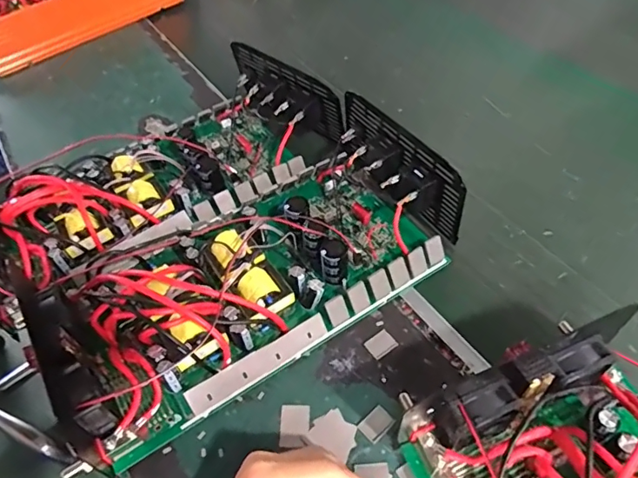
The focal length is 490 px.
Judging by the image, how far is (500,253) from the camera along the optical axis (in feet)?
1.57

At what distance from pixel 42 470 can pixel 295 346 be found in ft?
3.43

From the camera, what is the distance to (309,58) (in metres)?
0.74

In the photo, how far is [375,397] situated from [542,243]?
235 millimetres

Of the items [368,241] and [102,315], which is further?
[368,241]

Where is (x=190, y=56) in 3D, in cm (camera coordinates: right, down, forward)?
(-25.3, -36.1, 95.7)

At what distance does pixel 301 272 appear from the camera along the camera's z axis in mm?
432

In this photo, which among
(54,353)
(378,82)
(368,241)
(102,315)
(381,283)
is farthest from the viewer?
(378,82)

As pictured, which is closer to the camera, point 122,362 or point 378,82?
point 122,362

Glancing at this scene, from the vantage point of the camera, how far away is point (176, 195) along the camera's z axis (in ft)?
1.68

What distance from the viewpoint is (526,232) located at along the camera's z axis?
19.37 inches

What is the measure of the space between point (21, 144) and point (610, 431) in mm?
728

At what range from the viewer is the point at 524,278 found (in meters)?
0.46

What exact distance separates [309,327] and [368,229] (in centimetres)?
13.2

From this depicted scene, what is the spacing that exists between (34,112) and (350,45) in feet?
1.57

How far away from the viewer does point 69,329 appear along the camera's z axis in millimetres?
392

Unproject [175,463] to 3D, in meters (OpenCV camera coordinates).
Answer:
(-0.110, 0.172, 0.371)

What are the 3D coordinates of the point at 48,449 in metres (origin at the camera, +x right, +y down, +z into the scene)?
(-0.592, 0.461, 1.062)

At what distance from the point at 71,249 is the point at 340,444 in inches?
12.66

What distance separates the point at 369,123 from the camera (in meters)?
0.52

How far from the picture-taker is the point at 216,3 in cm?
92.4

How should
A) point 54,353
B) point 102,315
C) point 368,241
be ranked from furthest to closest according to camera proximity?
point 368,241
point 102,315
point 54,353

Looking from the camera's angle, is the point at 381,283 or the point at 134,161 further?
the point at 134,161
